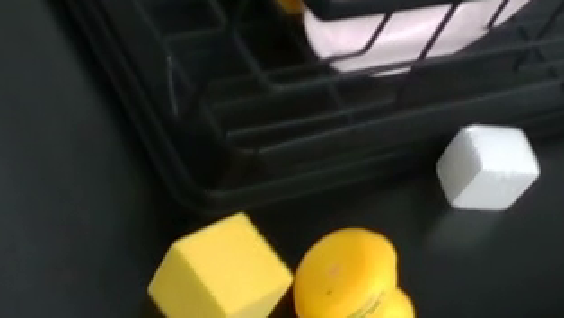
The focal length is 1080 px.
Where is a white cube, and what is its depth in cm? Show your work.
Pixel: (489, 166)
Edge pixels: (437, 168), (537, 168)
Span in pixels = 537 − 437 = 100 px
Physical span ≈ 4.9 cm
Depth = focal length × physical span ÷ span in pixels = 1080 × 4.9 ÷ 100 = 52.9 cm
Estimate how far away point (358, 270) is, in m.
0.432
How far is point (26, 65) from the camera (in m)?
0.491
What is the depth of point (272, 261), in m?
0.427
